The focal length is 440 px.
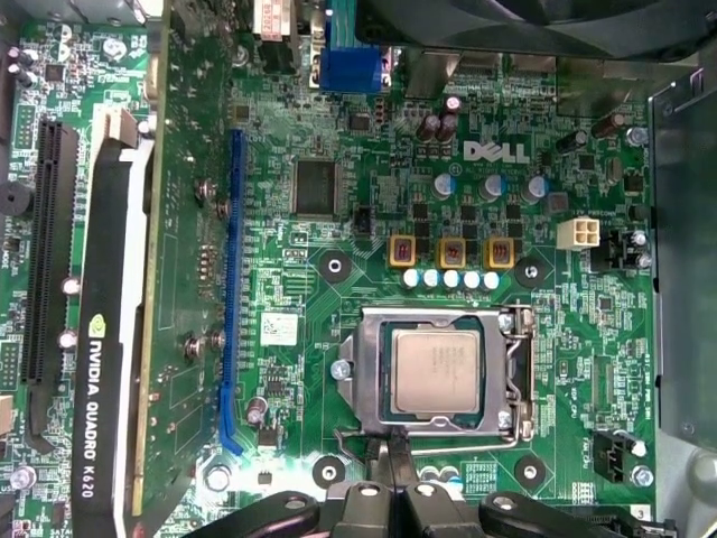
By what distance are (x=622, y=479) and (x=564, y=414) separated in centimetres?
2.8

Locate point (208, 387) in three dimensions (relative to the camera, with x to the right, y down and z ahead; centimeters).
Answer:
(-4.6, 3.4, 13.4)

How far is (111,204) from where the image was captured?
3.62 inches

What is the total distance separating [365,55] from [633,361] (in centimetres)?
15.2

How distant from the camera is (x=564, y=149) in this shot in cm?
17.2

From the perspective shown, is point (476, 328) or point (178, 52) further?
point (476, 328)

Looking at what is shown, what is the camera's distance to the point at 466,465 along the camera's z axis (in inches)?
6.48

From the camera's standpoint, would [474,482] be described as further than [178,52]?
Yes

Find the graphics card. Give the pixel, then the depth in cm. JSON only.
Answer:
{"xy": [113, 337], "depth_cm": 9.0}

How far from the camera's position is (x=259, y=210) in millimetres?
166

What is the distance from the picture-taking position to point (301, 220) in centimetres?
16.6

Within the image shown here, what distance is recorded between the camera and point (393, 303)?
0.17m

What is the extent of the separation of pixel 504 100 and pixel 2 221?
194 millimetres

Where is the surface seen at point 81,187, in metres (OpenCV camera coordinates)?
(-0.101, -0.032, 0.160)

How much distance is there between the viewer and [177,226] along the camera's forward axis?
103 millimetres

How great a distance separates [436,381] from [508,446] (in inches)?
1.50

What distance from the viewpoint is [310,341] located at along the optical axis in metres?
0.16

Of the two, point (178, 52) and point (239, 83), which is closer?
point (178, 52)
